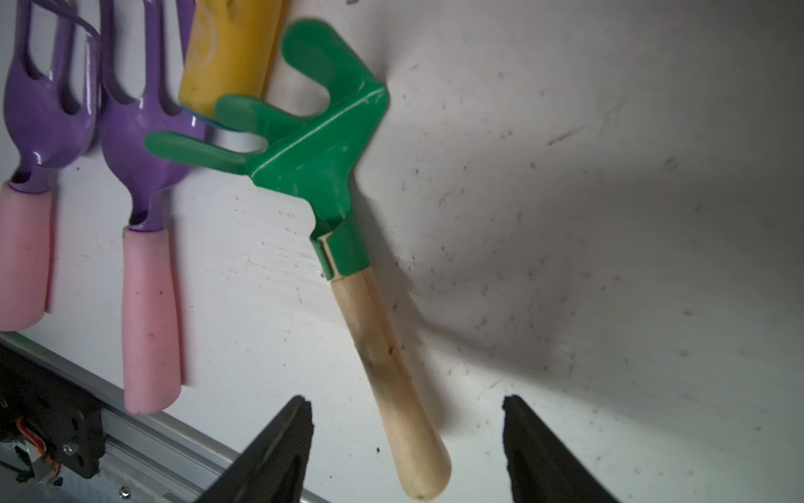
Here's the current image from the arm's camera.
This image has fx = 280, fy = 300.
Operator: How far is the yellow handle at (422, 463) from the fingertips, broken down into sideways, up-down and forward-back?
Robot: 1 cm to the right, then 3 cm down, then 0 cm forward
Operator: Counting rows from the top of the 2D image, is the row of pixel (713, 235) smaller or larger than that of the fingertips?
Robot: smaller
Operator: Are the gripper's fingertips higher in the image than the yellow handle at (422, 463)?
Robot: yes
